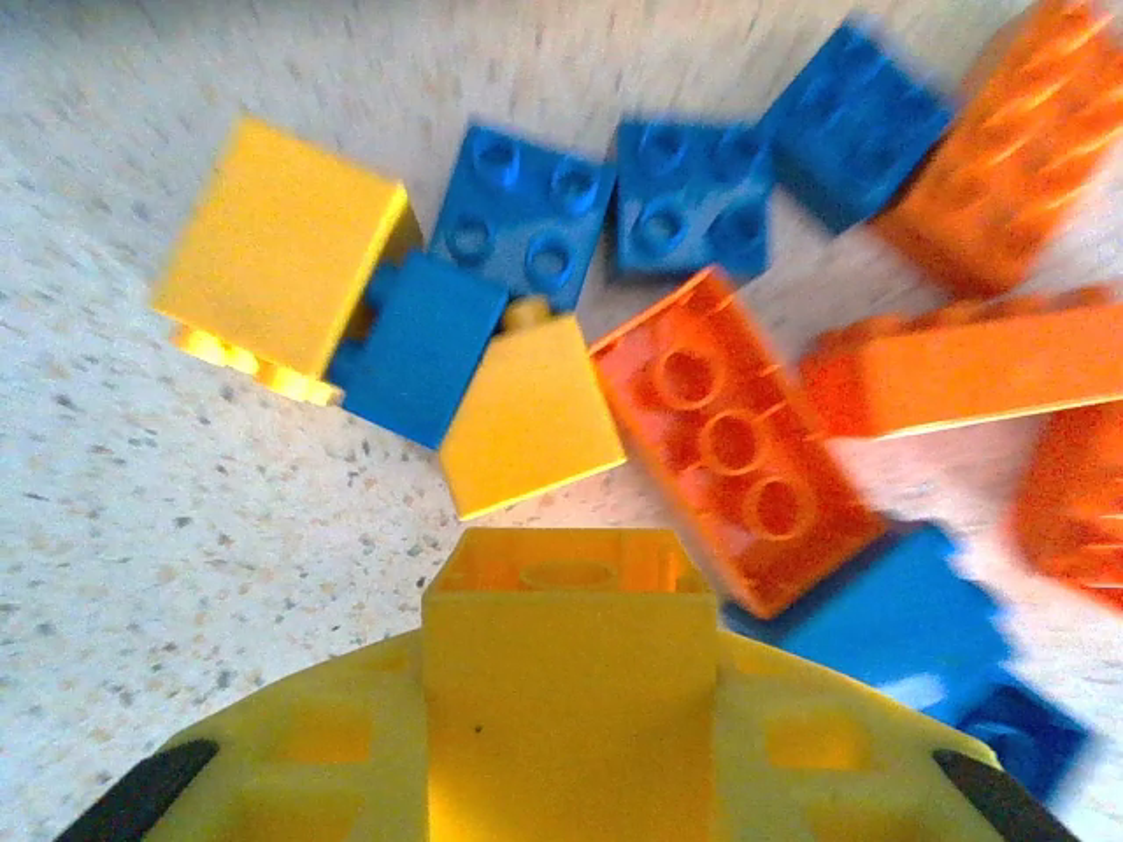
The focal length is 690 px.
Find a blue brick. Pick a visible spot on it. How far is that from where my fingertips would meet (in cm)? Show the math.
Where the fingertips would meet: pixel (570, 670), depth ~ 9.3 cm
Blue brick: pixel (523, 209), depth ~ 13.4 cm
Forward = object depth - fingertip depth = 13.4 - 9.3 = 4.1 cm
Right of the fingertips ~ -0.9 cm
Down from the fingertips ~ -7.6 cm
Distance = sqrt(forward**2 + right**2 + down**2) = sqrt(4.1**2 + (-0.9)**2 + (-7.6)**2) = 8.7 cm
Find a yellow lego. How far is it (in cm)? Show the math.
Location: (286, 237)
Opposite edges: (236, 368), (341, 158)
Span in the image = sqrt((341 - 236)**2 + (368 - 158)**2) = 235 px
Actual span ~ 4.2 cm
Distance = focal length * actual span / span in the image = 690 * 4.2 / 235 = 12.3 cm
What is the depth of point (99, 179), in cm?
14.6
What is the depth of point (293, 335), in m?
0.118
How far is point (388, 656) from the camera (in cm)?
8.2
